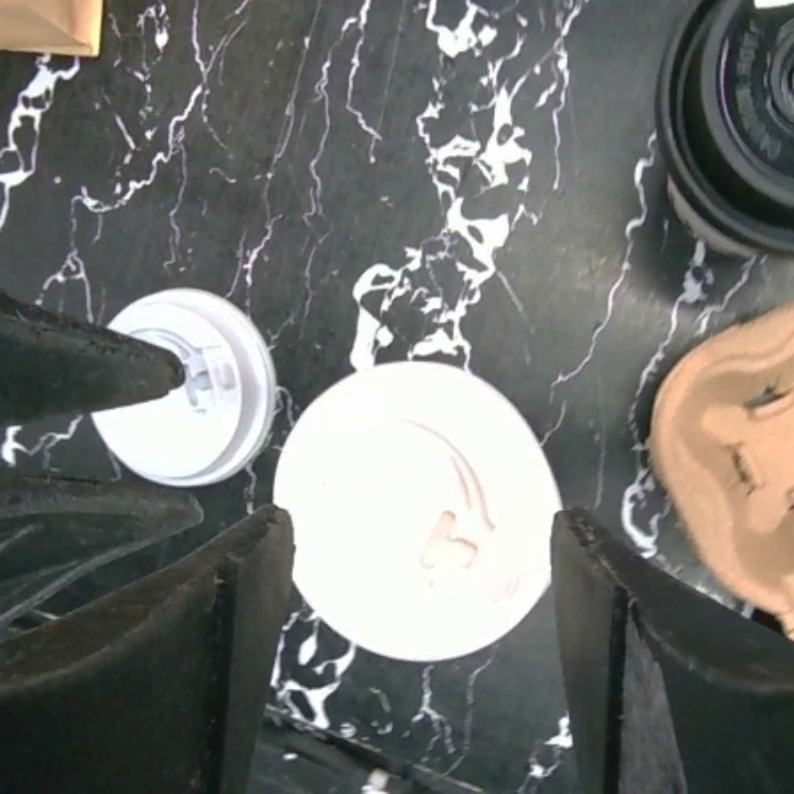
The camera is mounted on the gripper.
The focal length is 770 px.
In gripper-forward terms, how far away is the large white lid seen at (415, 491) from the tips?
approximately 4.8 cm
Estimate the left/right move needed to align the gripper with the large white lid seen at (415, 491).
0.3 cm left
